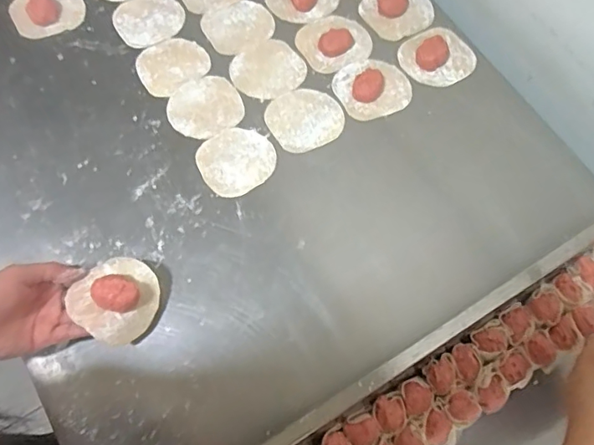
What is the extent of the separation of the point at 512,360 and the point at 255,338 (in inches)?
9.49

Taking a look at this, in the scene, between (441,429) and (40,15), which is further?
(40,15)

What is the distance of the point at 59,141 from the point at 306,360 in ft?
1.214

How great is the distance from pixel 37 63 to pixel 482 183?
54.7 cm

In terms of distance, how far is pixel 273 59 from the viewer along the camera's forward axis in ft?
2.050

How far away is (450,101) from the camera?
0.604 metres

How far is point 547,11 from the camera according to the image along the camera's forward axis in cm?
56.3

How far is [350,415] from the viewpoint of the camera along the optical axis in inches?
17.98

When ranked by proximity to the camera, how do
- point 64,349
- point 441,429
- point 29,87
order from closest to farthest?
point 441,429, point 64,349, point 29,87

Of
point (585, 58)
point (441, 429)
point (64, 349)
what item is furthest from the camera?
point (585, 58)

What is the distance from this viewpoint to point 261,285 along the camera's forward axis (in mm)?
526

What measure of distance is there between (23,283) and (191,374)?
17.2cm

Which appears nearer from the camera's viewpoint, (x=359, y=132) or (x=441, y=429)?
(x=441, y=429)

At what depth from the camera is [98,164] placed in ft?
1.882

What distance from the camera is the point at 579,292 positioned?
491mm

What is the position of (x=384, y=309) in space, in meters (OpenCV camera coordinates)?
(0.089, 0.089, 0.526)

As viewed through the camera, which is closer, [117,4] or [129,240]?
[129,240]

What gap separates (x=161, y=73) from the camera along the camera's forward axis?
618mm

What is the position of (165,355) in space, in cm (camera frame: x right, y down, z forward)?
(-12.8, 12.9, 50.3)

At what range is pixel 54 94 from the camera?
2.018 feet

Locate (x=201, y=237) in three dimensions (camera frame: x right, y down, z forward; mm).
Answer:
(-102, 16, 547)

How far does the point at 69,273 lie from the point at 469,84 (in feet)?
1.590

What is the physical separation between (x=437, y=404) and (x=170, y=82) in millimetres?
455
